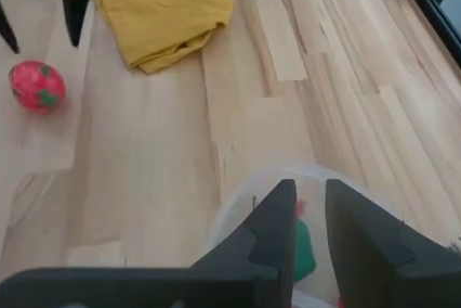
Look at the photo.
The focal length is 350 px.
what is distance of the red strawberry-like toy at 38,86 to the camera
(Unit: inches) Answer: about 13.5 in
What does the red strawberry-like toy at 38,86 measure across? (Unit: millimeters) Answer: about 56 mm
